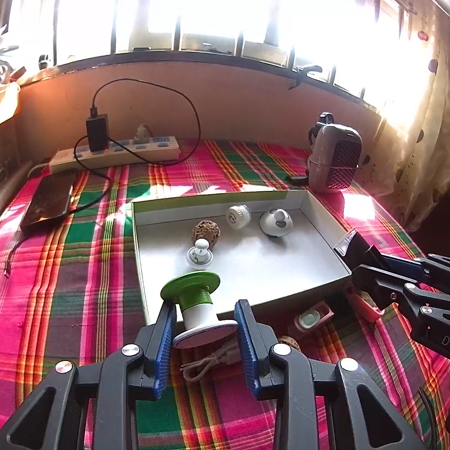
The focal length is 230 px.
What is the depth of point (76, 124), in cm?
40.0
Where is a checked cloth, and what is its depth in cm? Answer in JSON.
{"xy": [57, 278], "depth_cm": 20.0}
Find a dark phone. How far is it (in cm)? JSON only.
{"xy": [48, 201], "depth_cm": 26.9}
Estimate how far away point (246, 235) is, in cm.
26.5
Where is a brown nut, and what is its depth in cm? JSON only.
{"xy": [206, 231], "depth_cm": 22.5}
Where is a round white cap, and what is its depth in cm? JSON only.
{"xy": [238, 216], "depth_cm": 25.5}
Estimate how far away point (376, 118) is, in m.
0.496
